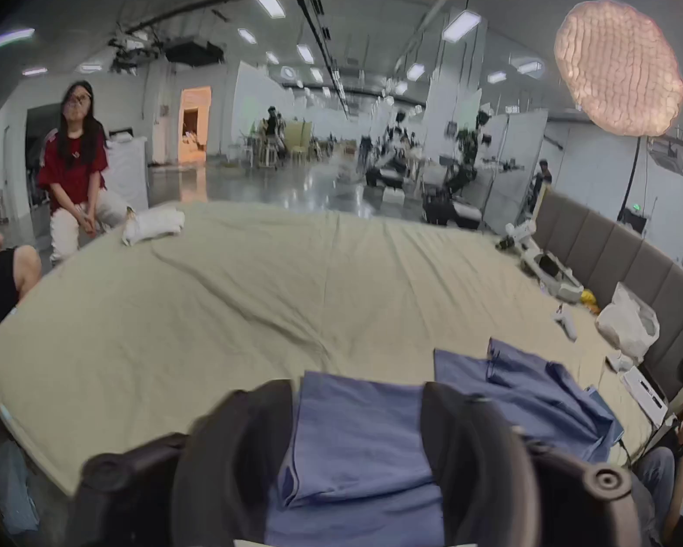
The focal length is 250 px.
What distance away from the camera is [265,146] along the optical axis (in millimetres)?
5423

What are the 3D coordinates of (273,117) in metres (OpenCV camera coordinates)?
(-1.840, -4.102, 5.553)

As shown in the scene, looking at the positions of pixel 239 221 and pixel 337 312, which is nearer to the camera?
pixel 337 312

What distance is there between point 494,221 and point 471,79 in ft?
13.74

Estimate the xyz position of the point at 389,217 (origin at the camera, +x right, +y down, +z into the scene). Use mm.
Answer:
(560, -668, 2847)

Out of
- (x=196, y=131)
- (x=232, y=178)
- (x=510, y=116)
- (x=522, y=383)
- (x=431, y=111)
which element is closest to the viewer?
(x=522, y=383)

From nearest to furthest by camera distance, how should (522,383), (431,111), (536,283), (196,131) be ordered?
(522,383) → (536,283) → (431,111) → (196,131)

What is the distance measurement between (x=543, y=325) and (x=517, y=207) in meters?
2.60

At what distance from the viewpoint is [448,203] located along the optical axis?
98.14 inches

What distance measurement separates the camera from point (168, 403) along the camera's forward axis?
0.25 metres

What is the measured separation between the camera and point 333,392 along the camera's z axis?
312 mm

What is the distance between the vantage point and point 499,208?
2.81 m

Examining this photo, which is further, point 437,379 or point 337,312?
point 337,312

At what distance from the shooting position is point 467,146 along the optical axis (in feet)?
7.49

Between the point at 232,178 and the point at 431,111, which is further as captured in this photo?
the point at 431,111

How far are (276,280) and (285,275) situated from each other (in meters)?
0.03

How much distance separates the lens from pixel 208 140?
5.58m

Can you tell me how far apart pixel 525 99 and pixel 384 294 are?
8856 mm

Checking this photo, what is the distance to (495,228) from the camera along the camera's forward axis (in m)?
2.90

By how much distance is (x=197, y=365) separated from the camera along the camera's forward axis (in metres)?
0.32

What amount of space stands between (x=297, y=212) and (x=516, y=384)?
0.93 m

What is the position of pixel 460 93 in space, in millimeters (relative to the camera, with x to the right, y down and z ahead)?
(2699, -4267, 4337)

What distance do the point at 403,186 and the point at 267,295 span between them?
14.382ft
